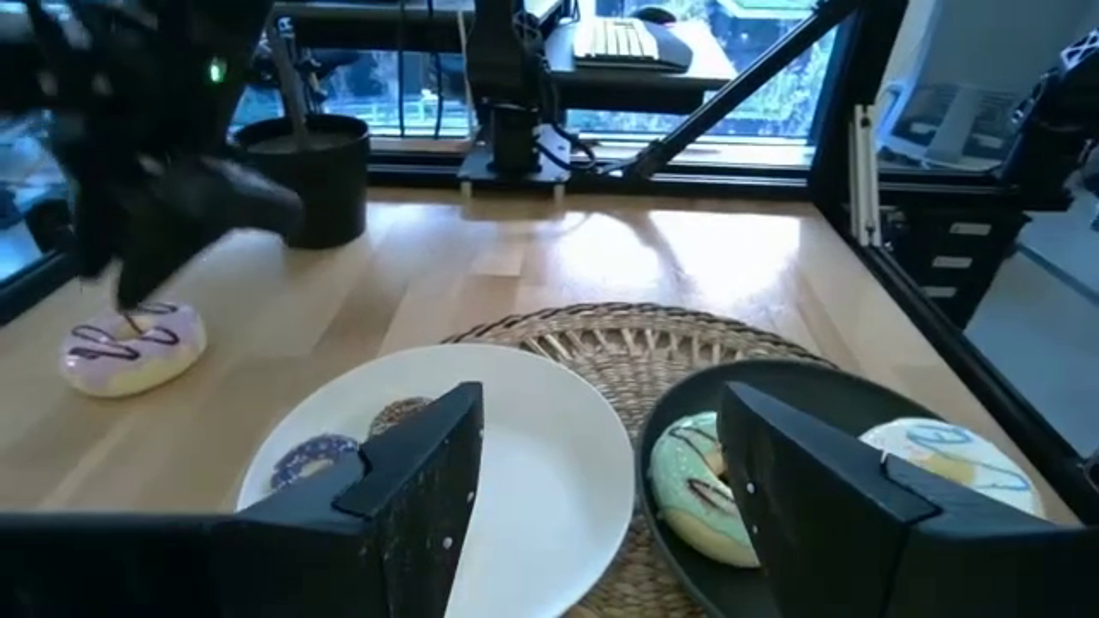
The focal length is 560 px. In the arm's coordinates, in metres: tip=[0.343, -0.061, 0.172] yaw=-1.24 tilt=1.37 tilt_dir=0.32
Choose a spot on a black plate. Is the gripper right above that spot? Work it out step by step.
Black plate: at (849, 402)
Going straight down, the gripper lands: below the image
Gap right in the image ≈ 0.173 m
Gap up in the image ≈ 0.173 m
Image right, in the arm's axes = (cos(yaw), sin(yaw)) = (cos(-1.24), sin(-1.24)) = (0.325, -0.946)
Image up, in the arm's axes = (-sin(yaw), cos(yaw)) = (0.946, 0.325)
Move = gap right · image right + gap up · image up = 0.173 · (0.325, -0.946) + 0.173 · (0.946, 0.325) = (0.220, -0.107) m
Target = tip + move = (0.343, -0.061) + (0.220, -0.107) = (0.563, -0.168) m
Length of the move = √(0.220² + (-0.107)²) = 0.245 m
Lined up (within 0.02 m)? 0.245 ≥ 0.02, so no
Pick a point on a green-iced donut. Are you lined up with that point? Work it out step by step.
Green-iced donut: at (699, 512)
Going straight down, the gripper lands: below the image
Gap right in the image ≈ 0.056 m
Gap up in the image ≈ 0.074 m
Image right, in the arm's axes = (cos(yaw), sin(yaw)) = (cos(-1.24), sin(-1.24)) = (0.325, -0.946)
Image up, in the arm's axes = (-sin(yaw), cos(yaw)) = (0.946, 0.325)
Move = gap right · image right + gap up · image up = 0.056 · (0.325, -0.946) + 0.074 · (0.946, 0.325) = (0.088, -0.029) m
Target = tip + move = (0.343, -0.061) + (0.088, -0.029) = (0.431, -0.090) m
Length of the move = √(0.088² + (-0.029)²) = 0.093 m
Lined up (within 0.02 m)? 0.093 ≥ 0.02, so no
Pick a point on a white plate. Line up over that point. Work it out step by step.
White plate: at (555, 486)
Going straight down, the gripper lands: below the image
Gap right in the image ≈ -0.003 m
Gap up in the image ≈ 0.110 m
Image right, in the arm's axes = (cos(yaw), sin(yaw)) = (cos(-1.24), sin(-1.24)) = (0.325, -0.946)
Image up, in the arm's axes = (-sin(yaw), cos(yaw)) = (0.946, 0.325)
Move = gap right · image right + gap up · image up = -0.003 · (0.325, -0.946) + 0.110 · (0.946, 0.325) = (0.103, 0.039) m
Target = tip + move = (0.343, -0.061) + (0.103, 0.039) = (0.446, -0.022) m
Length of the move = √(0.103² + 0.039²) = 0.110 m
Lined up to begin with (within 0.02 m)? 0.110 ≥ 0.02, so no
